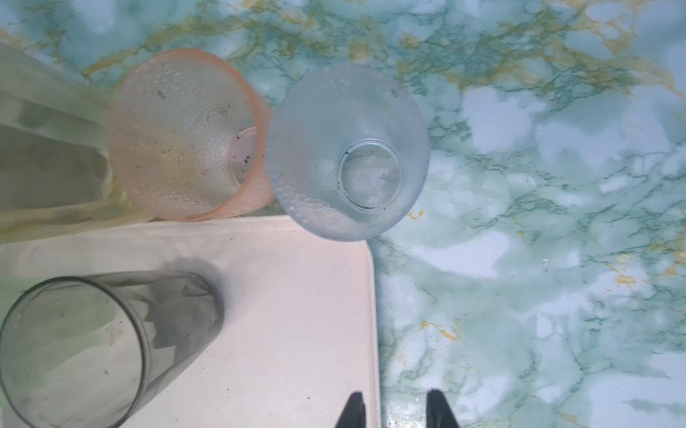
farther of the point at column 151, row 210 and the point at column 503, row 89: the point at column 503, row 89
the point at column 127, row 105 distance from viewpoint: 17.4 centimeters
less depth (the point at column 294, row 144 vs the point at column 284, row 50): the point at column 294, row 144
